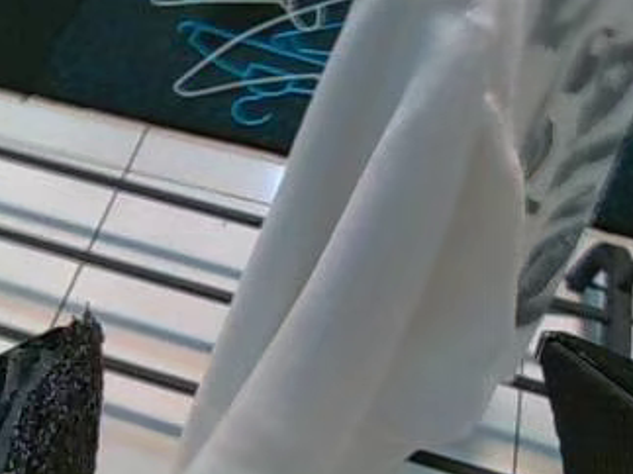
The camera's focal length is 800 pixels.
Question: Does point (208, 8) appear closer to the camera than point (212, 192) in this picture? (Y/N)
Answer: N

Question: Depth of point (588, 455) from the viewer in inches? Use a full sentence.
Answer: The distance from the camera to point (588, 455) is 4 inches.

Question: What's the camera's distance to point (200, 153) in inches? Use a full sentence.
Answer: From the lens, point (200, 153) is about 43 inches away.

